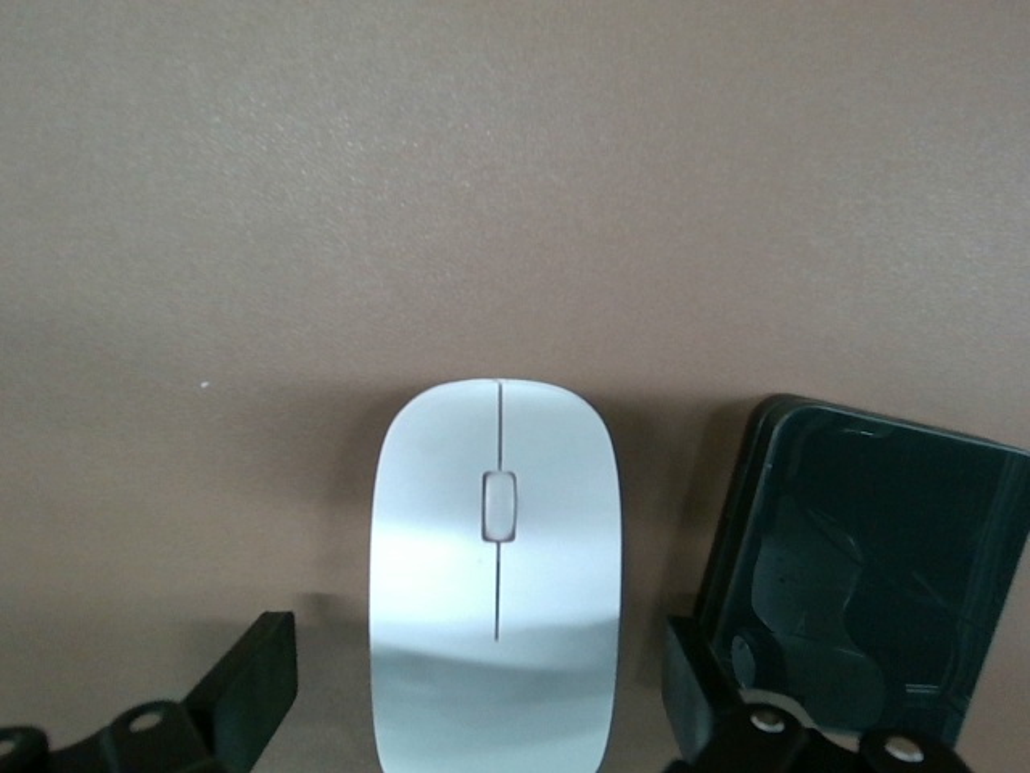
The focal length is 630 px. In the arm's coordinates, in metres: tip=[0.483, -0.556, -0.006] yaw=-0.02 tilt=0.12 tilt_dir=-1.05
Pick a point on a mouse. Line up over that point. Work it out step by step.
Mouse: pixel (494, 562)
Where the gripper would land: (480, 629)
Offset right in the picture ~ 0.003 m
Offset up in the picture ~ 0.026 m
Picture right, in the arm's axes = (cos(yaw), sin(yaw)) = (cos(-0.02), sin(-0.02)) = (1.000, -0.020)
Picture up, in the arm's axes = (-sin(yaw), cos(yaw)) = (0.020, 1.000)
Move = offset right * picture right + offset up * picture up = 0.003 * (1.000, -0.020) + 0.026 * (0.020, 1.000) = (0.004, 0.026) m
Target = tip + move = (0.483, -0.556) + (0.004, 0.026) = (0.487, -0.530) m
Distance to move = sqrt(0.004**2 + 0.026**2) = 0.026 m
Lined up before moving (within 0.02 m)? 0.026 >= 0.02, so no
